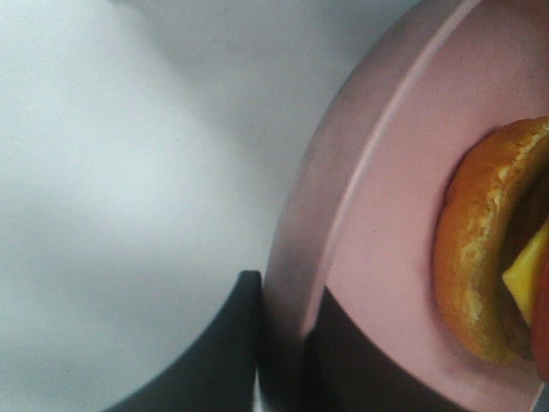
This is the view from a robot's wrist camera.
What depth would a depth sensor at the camera report for the point at 273,34 (mm)?
Answer:
247 mm.
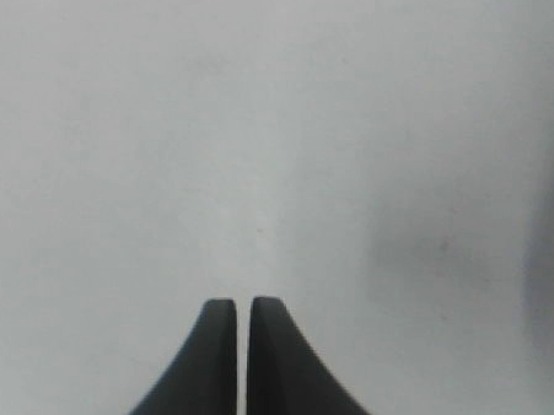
What depth would a depth sensor at the camera report for the point at 188,267 (mm)?
Answer:
219 mm.
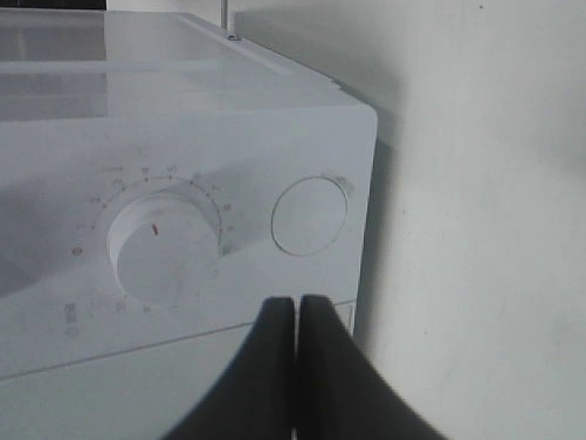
What depth would a depth sensor at the camera report for the point at 515,179 (mm)?
Answer:
200 mm.
